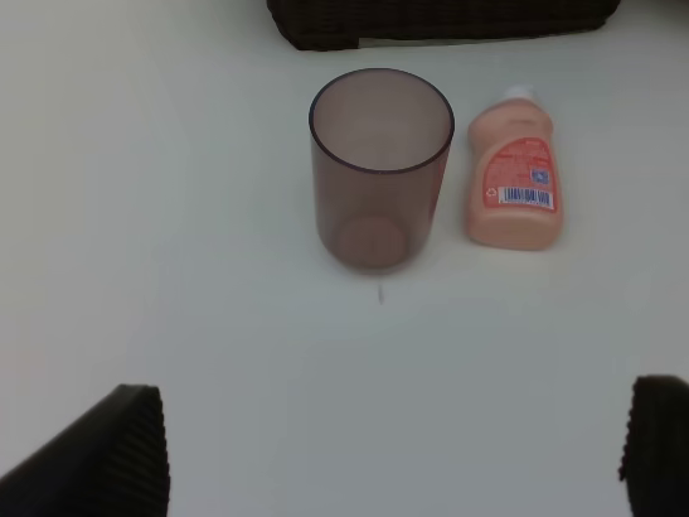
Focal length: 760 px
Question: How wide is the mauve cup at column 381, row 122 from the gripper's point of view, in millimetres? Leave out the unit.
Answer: 62

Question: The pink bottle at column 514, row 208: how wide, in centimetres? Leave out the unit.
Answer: 4.7

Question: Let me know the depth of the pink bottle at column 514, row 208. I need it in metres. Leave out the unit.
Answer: 0.415

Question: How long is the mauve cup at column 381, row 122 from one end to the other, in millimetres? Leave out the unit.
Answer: 105

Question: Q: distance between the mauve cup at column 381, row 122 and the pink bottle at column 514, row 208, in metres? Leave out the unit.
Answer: 0.093

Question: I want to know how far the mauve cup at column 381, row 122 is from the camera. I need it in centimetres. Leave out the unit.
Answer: 37.5

